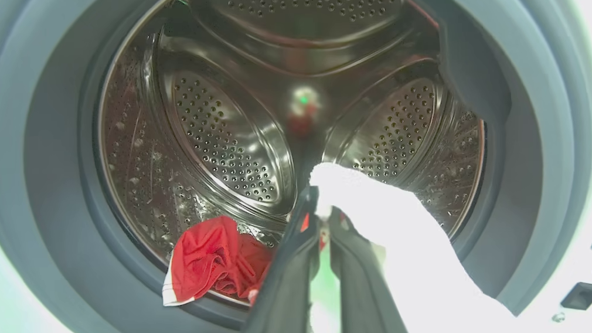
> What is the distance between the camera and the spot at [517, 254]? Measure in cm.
15.0 centimetres
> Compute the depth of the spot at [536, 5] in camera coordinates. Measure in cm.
9.0 centimetres
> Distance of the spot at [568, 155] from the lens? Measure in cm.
11.8 centimetres
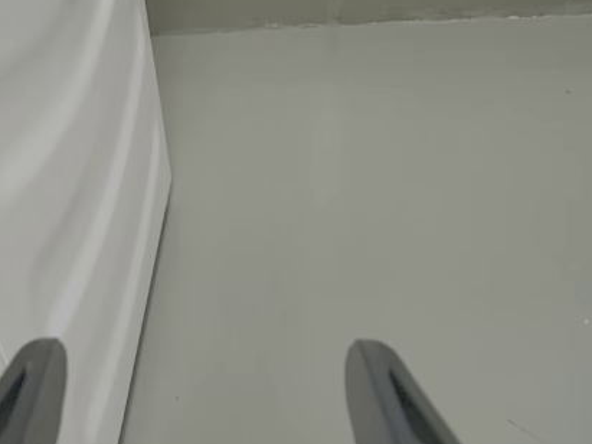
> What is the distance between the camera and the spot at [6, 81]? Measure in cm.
28.9 centimetres
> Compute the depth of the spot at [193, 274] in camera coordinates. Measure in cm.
60.9 centimetres
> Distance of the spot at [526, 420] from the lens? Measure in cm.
50.4 centimetres
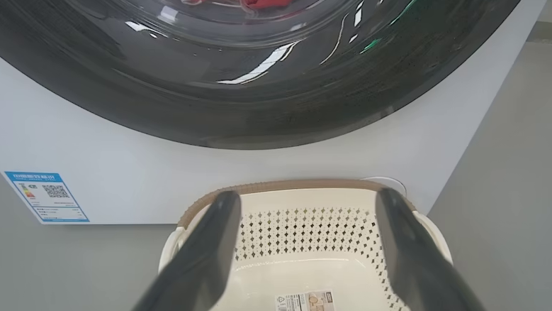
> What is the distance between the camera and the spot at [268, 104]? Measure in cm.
32.6 centimetres
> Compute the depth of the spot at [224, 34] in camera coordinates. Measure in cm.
33.5 centimetres
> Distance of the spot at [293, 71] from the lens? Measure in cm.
31.4 centimetres
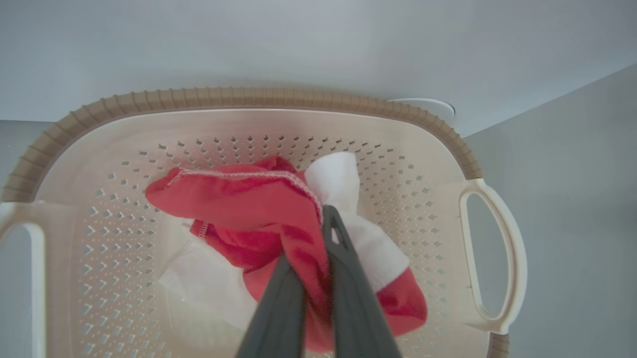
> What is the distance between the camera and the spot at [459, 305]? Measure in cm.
17.4 centimetres
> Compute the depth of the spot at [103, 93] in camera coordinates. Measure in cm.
14.0 centimetres
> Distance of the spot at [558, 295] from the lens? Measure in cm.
40.2 centimetres
